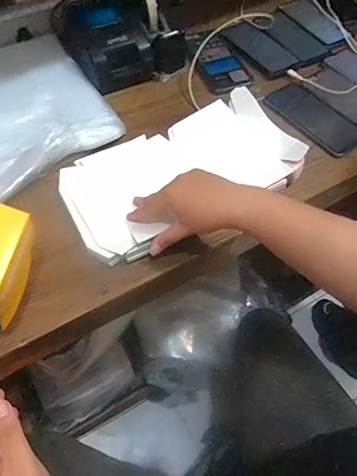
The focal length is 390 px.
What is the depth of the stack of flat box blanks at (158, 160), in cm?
54.9
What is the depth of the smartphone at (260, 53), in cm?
73.2
